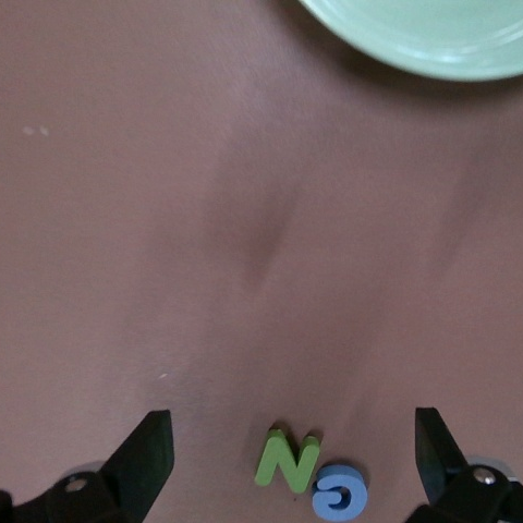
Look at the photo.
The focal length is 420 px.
(1) How far in front of the end effector tip, along its axis, is the pale mint green plate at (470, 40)?
Solution: Only counting the approach direction, the pale mint green plate is forward of the fingertip plane by 4.2 cm.
(2) Which way should the end effector shift to line up with the pale mint green plate, left or right?
Solution: For alignment with the pale mint green plate, the direction of travel is right.
(3) Up or down in the image to point at the pale mint green plate?
Solution: To aim directly at the pale mint green plate, the end effector must shift, in its own camera frame, up.
